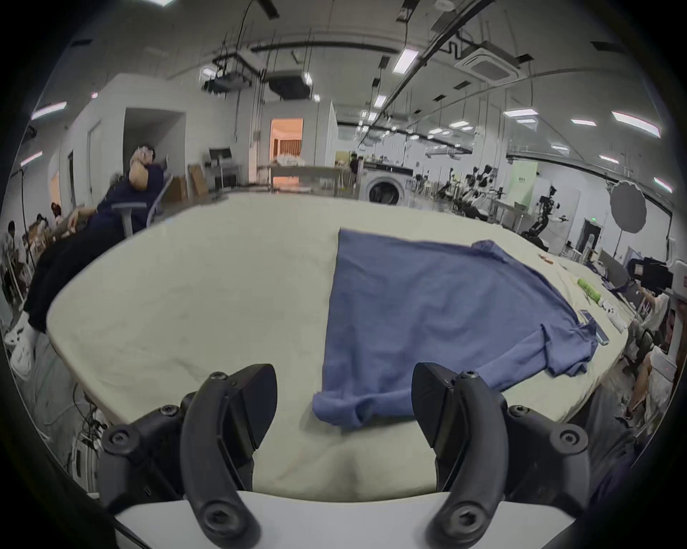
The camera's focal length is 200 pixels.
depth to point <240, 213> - 26.0 inches
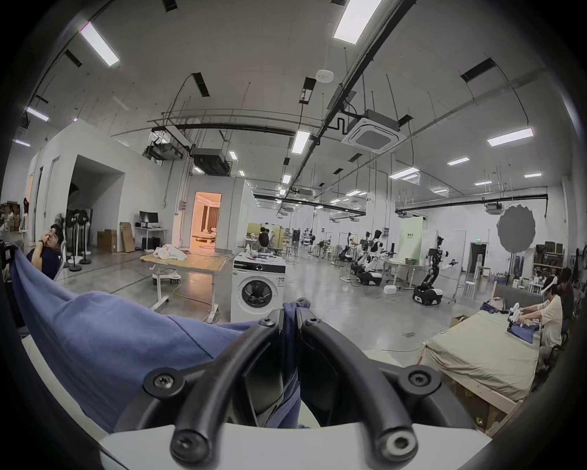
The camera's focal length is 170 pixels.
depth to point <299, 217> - 337.5 inches
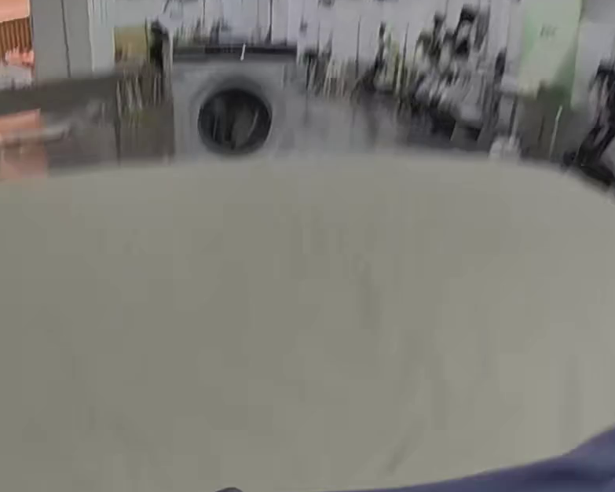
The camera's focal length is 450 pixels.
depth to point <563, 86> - 184.3 inches
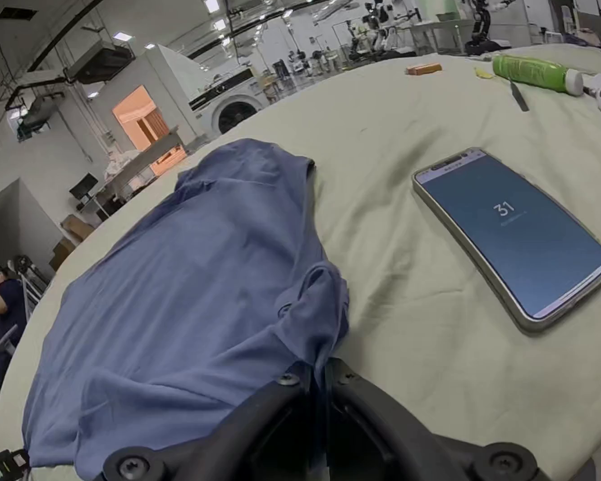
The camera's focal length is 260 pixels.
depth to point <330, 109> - 19.5 inches
